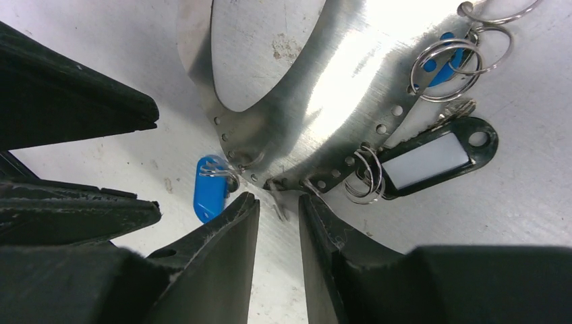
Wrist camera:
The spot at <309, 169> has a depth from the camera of 14.3cm.
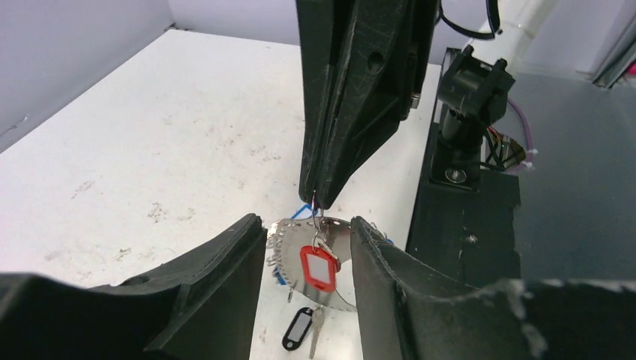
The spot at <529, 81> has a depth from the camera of 63.8cm.
